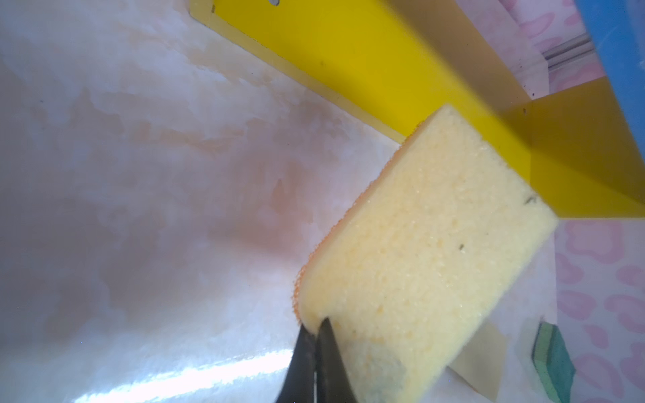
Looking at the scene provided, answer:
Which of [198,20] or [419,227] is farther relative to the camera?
[198,20]

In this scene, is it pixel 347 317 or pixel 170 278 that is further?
pixel 170 278

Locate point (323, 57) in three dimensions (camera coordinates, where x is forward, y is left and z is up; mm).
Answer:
(175, -7, 104)

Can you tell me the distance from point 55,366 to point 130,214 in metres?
0.070

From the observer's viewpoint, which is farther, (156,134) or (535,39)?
(535,39)

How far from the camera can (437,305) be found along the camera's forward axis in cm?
9.0

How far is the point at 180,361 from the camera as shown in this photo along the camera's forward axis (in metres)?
0.128

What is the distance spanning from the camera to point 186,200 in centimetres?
13.5

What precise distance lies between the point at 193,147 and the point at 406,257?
13.1cm

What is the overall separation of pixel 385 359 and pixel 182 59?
0.181 m

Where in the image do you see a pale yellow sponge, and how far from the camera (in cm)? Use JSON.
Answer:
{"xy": [419, 251], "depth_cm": 9.0}

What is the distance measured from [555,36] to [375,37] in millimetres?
552

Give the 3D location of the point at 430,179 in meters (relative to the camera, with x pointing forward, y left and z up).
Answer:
(0.093, -0.048, 0.008)

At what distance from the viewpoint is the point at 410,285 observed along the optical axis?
89mm

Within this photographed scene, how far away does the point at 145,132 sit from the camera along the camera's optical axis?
0.127 metres

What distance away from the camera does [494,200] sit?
0.312ft

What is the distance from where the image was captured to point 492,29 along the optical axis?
366 mm

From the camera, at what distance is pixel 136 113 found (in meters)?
0.125
